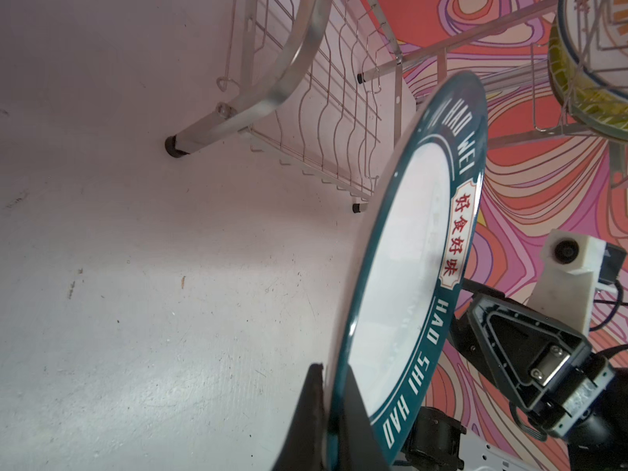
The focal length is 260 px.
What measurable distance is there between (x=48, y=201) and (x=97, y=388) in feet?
0.38

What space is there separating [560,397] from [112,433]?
1.026ft

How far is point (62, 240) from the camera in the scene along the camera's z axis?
170 millimetres

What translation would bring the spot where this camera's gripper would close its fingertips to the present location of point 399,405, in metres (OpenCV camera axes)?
(0.049, 0.049, 0.067)

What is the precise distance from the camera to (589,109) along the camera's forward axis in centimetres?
23.3

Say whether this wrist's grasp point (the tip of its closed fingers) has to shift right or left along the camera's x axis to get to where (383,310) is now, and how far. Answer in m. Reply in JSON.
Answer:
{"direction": "right", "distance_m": 0.033}

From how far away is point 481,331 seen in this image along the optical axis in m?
0.18

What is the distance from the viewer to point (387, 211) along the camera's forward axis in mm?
73

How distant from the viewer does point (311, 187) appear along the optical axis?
1.199 ft

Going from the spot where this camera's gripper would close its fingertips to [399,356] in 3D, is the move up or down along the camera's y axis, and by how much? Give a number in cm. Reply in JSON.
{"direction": "down", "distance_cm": 2.3}

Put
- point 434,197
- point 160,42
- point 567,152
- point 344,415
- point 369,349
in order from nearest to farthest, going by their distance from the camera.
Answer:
1. point 344,415
2. point 369,349
3. point 434,197
4. point 160,42
5. point 567,152

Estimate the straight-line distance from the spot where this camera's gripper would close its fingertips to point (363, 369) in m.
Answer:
0.04

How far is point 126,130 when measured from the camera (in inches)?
7.68

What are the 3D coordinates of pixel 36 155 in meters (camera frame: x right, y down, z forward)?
(-0.159, -0.043, 0.160)

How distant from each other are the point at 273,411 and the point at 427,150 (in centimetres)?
30.9

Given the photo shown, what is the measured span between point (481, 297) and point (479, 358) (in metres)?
0.07

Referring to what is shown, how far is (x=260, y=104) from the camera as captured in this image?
15.0 centimetres

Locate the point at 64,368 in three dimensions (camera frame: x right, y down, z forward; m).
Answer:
(-0.152, 0.076, 0.171)

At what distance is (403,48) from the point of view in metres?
0.64

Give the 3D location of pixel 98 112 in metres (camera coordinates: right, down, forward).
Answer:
(-0.142, -0.077, 0.182)

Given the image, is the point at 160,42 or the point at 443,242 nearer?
the point at 443,242

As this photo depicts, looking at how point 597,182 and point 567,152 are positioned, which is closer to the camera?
point 597,182

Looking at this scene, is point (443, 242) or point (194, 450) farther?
point (194, 450)

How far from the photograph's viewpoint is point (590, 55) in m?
0.21

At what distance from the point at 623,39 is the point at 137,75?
0.39 meters

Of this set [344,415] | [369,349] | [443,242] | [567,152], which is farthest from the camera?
[567,152]

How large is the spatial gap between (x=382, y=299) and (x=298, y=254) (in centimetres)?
21.6
